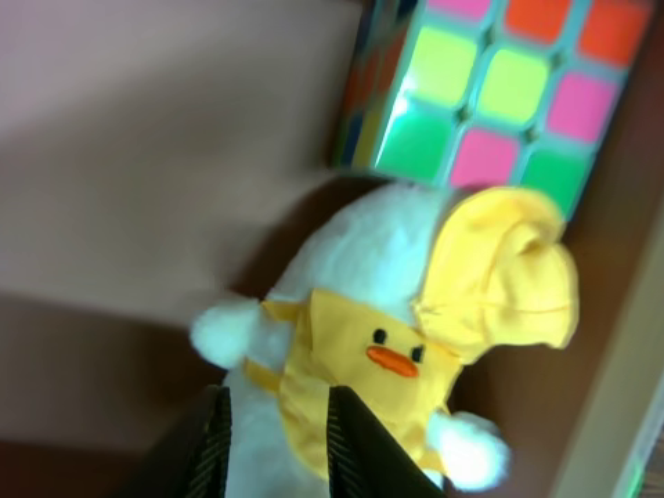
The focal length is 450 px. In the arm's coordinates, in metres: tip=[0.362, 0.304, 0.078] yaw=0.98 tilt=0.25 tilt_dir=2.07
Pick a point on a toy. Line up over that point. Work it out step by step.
Toy: pixel (487, 78)
Spot straight below the gripper: (254, 338)
Offset right in the image ≈ 0.057 m
Offset up in the image ≈ 0.072 m
Image right, in the arm's axes = (cos(yaw), sin(yaw)) = (cos(0.98), sin(0.98)) = (0.557, 0.830)
Image up, in the arm's axes = (-sin(yaw), cos(yaw)) = (-0.830, 0.557)
Move = offset right × image right + offset up × image up = 0.057 × (0.557, 0.830) + 0.072 × (-0.830, 0.557) = (-0.028, 0.087) m
New position = tip + move = (0.362, 0.304) + (-0.028, 0.087) = (0.334, 0.391) m
Distance to move = √((-0.028)² + 0.087²) = 0.091 m
Lined up before the move (within 0.02 m)? 0.091 ≥ 0.02, so no
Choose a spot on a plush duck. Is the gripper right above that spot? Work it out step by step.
Plush duck: pixel (429, 278)
Spot straight below the gripper: (254, 338)
Offset right in the image ≈ 0.043 m
Offset up in the image ≈ 0.023 m
Image right, in the arm's axes = (cos(yaw), sin(yaw)) = (cos(0.98), sin(0.98)) = (0.557, 0.830)
Image up, in the arm's axes = (-sin(yaw), cos(yaw)) = (-0.830, 0.557)
Move = offset right × image right + offset up × image up = 0.043 × (0.557, 0.830) + 0.023 × (-0.830, 0.557) = (0.005, 0.049) m
New position = tip + move = (0.362, 0.304) + (0.005, 0.049) = (0.367, 0.353) m
Distance to move = √(0.005² + 0.049²) = 0.049 m
Lined up (within 0.02 m)? 0.049 ≥ 0.02, so no
